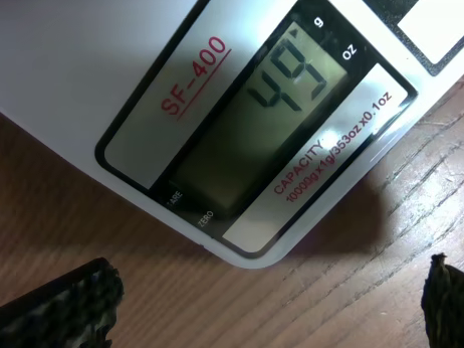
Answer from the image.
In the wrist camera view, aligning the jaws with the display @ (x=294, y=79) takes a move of 0.6 centimetres right and 5.6 centimetres up.
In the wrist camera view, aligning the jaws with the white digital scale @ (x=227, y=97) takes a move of 1.1 centimetres left and 5.2 centimetres up.
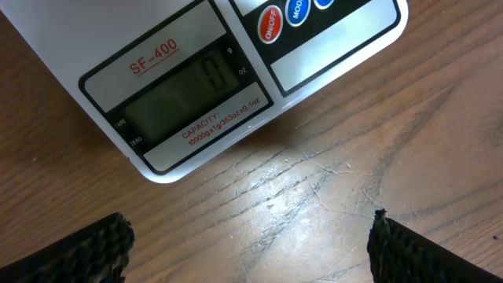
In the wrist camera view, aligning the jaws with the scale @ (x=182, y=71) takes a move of 3.0 centimetres left and 5.1 centimetres up.
